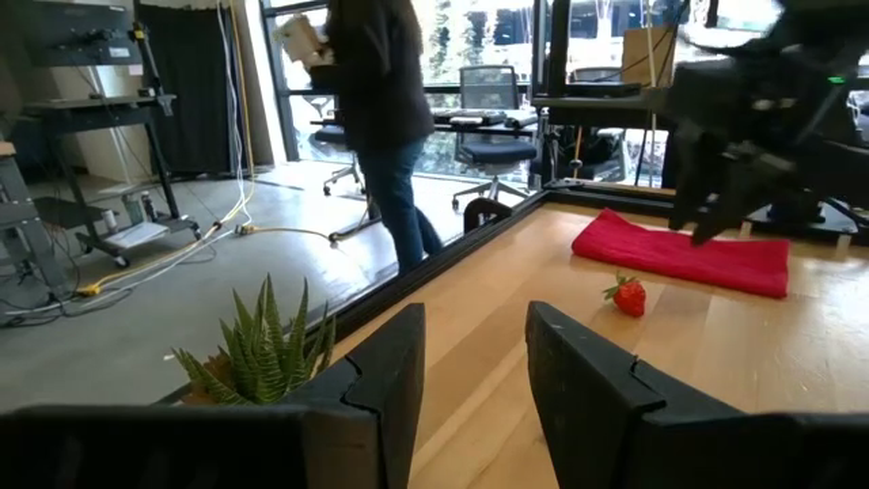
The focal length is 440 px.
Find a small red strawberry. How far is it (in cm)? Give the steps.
Pixel: (626, 294)
Endpoints: (615, 285), (644, 305)
Size in pixels = √((644 - 615)² + (305 - 285)²) = 35 px
Actual size ≈ 3.4 cm
Depth = focal length · actual size / size in pixels = 440 · 3.4 / 35 = 42.7 cm
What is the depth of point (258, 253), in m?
2.80
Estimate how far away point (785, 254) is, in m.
0.52
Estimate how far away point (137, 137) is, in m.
3.88
